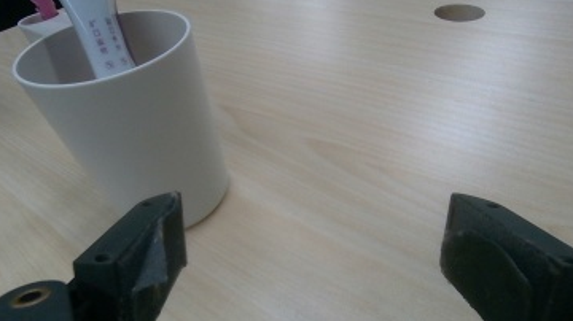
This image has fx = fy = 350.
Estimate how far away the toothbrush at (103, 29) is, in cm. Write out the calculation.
Physical size ≈ 1.6 cm
Edges: (80, 38), (118, 24)
Size in the image = √((118 − 80)² + (38 − 24)²) = 40 px
Depth = focal length × physical size ÷ size in the image = 350 × 1.6 ÷ 40 = 14.0 cm
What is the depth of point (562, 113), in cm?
23.4
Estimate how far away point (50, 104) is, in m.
0.130
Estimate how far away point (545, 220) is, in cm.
17.7
